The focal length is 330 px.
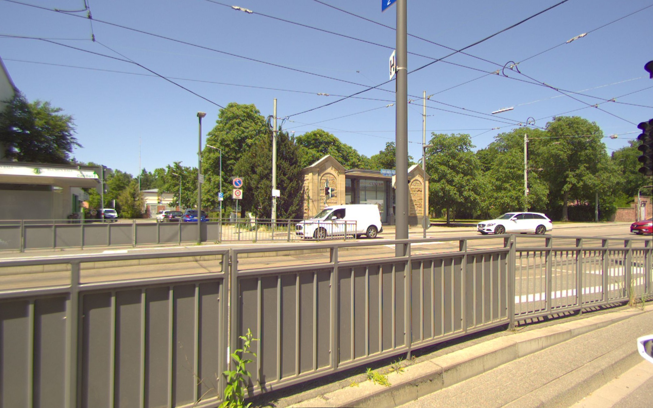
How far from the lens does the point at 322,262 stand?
30.6 ft

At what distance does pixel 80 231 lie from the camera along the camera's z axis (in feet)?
34.9

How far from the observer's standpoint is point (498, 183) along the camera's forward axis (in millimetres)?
44026

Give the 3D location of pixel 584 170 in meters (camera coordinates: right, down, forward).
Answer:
(33.85, -4.62, 44.39)

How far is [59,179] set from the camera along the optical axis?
2115 cm

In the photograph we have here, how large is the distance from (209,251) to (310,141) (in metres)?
37.2

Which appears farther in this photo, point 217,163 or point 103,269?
point 217,163

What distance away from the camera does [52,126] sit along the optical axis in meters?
25.5

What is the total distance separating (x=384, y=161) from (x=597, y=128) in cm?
3119

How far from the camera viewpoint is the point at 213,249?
1009cm

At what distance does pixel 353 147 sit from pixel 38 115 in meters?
35.1

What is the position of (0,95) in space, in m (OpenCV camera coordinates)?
(-23.91, -7.75, 24.35)

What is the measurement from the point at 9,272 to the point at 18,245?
2.85 metres

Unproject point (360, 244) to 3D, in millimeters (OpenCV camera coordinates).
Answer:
(1258, 1469, 13344)

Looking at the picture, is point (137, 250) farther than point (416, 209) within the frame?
No

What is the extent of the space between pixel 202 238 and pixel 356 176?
15802mm

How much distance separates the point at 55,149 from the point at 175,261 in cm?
2352

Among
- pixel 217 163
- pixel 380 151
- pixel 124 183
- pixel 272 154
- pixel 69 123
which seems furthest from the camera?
pixel 124 183

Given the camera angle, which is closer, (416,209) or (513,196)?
(416,209)

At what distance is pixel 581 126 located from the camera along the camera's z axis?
4363 cm

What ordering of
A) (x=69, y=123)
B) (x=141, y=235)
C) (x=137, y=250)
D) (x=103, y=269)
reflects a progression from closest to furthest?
1. (x=103, y=269)
2. (x=137, y=250)
3. (x=141, y=235)
4. (x=69, y=123)

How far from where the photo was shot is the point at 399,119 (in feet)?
9.41

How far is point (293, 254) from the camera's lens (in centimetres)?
1129
